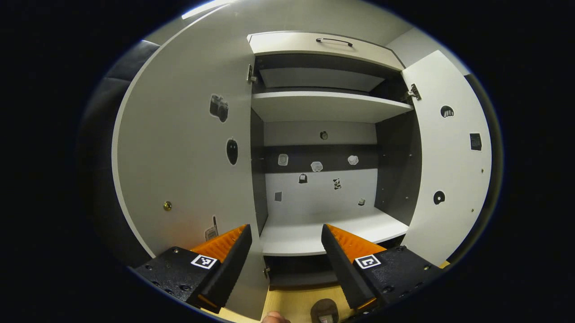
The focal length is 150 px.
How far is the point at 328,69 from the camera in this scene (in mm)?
371

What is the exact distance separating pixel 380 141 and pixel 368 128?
0.084m

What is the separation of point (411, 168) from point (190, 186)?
0.530 m

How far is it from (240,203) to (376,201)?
0.606 meters

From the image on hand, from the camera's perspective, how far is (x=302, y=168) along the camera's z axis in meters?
0.561

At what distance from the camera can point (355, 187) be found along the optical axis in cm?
56.5

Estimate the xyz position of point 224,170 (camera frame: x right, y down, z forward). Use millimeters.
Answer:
(-81, 9, 172)

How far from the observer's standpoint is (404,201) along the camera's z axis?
0.356 metres

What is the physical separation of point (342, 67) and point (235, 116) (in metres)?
0.402

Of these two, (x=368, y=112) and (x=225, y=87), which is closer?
(x=225, y=87)

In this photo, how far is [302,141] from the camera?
0.551m

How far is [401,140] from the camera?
37.5cm

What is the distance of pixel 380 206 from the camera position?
0.510m

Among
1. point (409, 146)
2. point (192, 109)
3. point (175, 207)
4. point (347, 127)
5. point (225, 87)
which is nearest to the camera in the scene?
point (175, 207)

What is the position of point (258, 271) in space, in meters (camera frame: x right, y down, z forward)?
(-0.067, 0.283, 0.243)

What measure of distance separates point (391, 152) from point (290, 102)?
1.383 ft

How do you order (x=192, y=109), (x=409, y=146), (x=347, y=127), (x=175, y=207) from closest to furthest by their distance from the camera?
(x=175, y=207)
(x=192, y=109)
(x=409, y=146)
(x=347, y=127)

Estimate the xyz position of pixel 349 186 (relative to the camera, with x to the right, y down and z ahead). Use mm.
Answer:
(265, 105, 565)

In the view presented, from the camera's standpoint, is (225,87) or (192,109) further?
(225,87)

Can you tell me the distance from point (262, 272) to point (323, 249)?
0.177 metres

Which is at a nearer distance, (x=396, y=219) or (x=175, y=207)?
(x=175, y=207)

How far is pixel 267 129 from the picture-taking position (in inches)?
21.59

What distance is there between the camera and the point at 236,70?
0.607ft
